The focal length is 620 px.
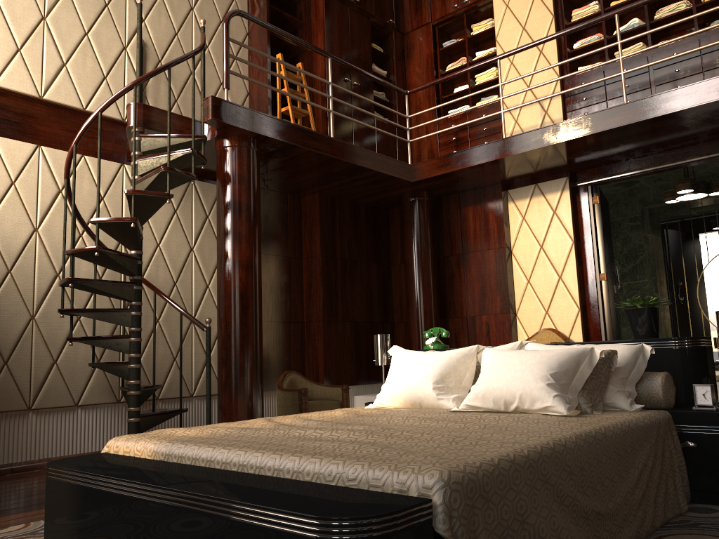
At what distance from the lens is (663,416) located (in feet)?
7.83

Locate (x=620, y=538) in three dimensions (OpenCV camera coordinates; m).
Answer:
(0.79, 0.81, 1.88)

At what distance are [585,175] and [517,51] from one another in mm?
1256

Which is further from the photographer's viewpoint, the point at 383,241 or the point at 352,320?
the point at 383,241

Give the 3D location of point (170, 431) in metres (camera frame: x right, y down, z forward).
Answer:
(-0.68, 0.58, 2.25)

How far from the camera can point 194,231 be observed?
16.7 feet

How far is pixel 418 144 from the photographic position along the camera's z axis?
6675 millimetres

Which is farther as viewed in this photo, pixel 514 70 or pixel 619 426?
pixel 514 70

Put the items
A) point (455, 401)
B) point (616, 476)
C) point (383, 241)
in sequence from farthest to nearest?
point (383, 241), point (455, 401), point (616, 476)

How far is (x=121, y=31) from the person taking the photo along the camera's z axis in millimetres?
4814

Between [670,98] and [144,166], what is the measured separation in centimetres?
359

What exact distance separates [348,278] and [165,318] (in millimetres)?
1907

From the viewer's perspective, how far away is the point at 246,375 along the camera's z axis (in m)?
4.15

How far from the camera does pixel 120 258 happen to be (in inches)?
152

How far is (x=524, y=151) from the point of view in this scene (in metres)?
4.96

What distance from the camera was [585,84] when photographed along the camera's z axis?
15.5ft

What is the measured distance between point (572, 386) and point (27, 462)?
3375mm

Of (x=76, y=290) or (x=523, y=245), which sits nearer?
(x=76, y=290)

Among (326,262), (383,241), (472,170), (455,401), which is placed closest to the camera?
(455,401)

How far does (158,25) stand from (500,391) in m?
4.22

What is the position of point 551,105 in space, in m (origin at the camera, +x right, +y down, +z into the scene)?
(1.74, -1.49, 5.64)

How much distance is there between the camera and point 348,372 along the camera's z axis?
19.4 ft

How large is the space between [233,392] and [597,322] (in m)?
3.14
